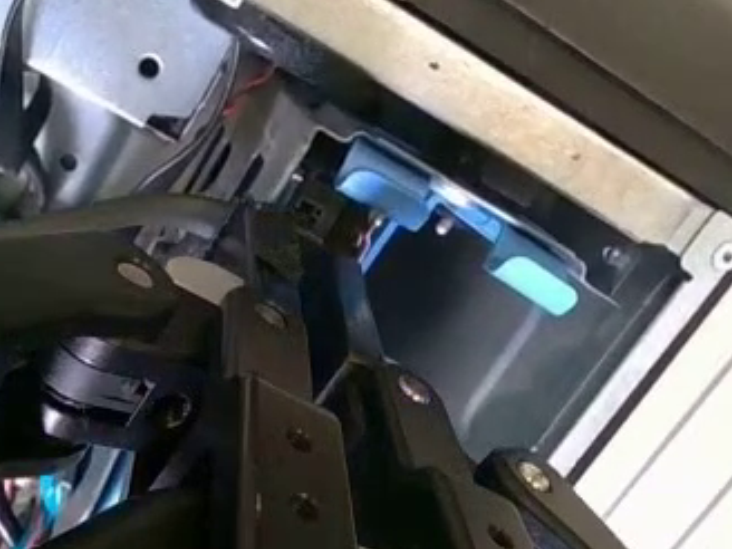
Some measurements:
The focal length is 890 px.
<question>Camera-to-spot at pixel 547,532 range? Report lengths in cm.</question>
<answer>11.0 cm</answer>
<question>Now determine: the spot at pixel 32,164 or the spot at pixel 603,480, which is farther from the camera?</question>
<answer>the spot at pixel 603,480</answer>
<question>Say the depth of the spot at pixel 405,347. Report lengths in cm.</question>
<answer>24.5 cm</answer>
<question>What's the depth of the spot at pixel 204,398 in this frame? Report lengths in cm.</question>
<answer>10.0 cm</answer>
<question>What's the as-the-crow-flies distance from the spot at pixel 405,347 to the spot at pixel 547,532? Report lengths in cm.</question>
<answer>13.6 cm</answer>
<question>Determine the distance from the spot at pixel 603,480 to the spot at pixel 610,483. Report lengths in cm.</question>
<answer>0.3 cm</answer>
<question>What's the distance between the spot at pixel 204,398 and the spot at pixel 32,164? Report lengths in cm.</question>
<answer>19.8 cm</answer>
